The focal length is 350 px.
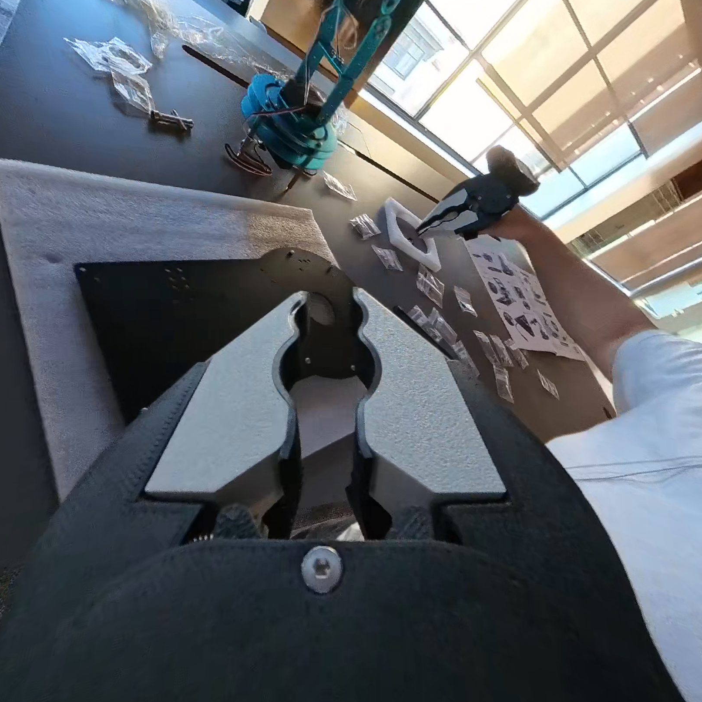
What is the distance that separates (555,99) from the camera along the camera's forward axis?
411.0cm

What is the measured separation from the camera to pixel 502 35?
3369mm

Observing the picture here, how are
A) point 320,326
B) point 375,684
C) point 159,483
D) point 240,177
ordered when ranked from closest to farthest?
point 375,684, point 159,483, point 320,326, point 240,177

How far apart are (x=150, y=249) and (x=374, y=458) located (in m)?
0.287

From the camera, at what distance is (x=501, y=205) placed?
55.5cm

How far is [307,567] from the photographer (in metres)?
0.054

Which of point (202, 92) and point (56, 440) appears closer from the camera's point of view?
point (56, 440)

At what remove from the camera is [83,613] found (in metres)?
0.047

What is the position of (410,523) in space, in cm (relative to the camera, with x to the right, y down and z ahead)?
(1.0, 2.8, 6.1)

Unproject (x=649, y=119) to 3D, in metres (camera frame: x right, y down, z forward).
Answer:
(3.884, -3.050, 4.575)

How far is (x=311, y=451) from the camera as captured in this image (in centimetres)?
29.8

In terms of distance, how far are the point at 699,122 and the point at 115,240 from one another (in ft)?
23.975

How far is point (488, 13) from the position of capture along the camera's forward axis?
315.5 centimetres

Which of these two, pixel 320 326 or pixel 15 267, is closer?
pixel 15 267

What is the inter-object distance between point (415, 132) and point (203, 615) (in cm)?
476.7

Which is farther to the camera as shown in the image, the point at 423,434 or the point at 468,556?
the point at 423,434

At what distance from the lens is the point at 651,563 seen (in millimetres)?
239

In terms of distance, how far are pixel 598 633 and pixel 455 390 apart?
4.7 centimetres

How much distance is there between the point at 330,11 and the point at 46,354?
41.1 cm

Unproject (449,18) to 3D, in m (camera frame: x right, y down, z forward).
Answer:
(0.921, -3.149, 3.123)

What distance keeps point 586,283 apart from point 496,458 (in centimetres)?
64.7

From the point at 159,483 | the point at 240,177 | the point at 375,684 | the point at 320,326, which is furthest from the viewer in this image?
the point at 240,177

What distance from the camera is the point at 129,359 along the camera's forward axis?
0.226 meters
